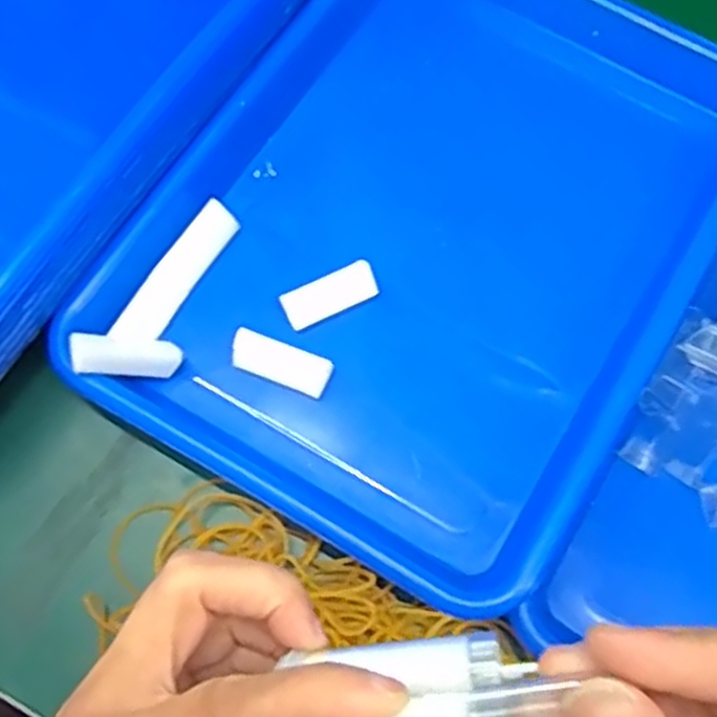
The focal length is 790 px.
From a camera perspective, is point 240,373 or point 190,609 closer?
point 190,609

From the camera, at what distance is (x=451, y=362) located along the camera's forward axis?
0.398 meters

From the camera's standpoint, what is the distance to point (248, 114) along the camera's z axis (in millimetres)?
419

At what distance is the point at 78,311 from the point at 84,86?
0.239 metres

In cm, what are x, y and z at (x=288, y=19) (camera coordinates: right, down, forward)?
(-3.5, -17.7, 43.1)

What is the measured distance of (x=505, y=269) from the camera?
1.387 feet

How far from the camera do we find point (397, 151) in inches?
17.64

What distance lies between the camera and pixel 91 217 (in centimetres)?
36.6

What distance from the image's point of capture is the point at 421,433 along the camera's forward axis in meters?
0.380

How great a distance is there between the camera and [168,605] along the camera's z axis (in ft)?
0.699

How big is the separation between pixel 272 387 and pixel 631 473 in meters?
0.176

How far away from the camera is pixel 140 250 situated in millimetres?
394

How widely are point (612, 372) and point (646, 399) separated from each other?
0.023m

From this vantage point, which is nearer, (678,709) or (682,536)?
(678,709)

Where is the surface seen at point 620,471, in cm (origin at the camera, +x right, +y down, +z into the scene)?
(12.5, 5.4, 36.8)

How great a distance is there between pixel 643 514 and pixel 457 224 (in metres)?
0.182

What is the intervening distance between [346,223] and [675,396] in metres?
0.191

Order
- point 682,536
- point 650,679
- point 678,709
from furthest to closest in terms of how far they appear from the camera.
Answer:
point 682,536 → point 678,709 → point 650,679

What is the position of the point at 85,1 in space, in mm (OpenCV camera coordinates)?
(-165, -216, 509)

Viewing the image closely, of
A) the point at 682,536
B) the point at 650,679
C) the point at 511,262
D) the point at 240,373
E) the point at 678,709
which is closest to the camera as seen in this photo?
the point at 650,679

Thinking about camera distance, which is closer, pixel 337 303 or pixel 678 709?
pixel 678 709

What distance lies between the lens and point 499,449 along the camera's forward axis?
14.67 inches

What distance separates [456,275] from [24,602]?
259 millimetres
